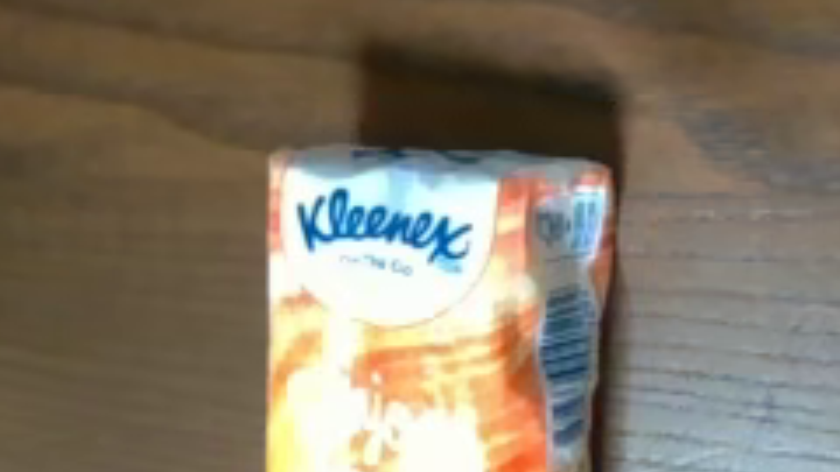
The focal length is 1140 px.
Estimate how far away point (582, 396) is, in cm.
18.4
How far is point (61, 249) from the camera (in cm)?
24.0
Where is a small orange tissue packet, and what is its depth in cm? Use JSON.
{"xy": [442, 253], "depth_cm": 16.9}
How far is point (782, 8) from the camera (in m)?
0.180
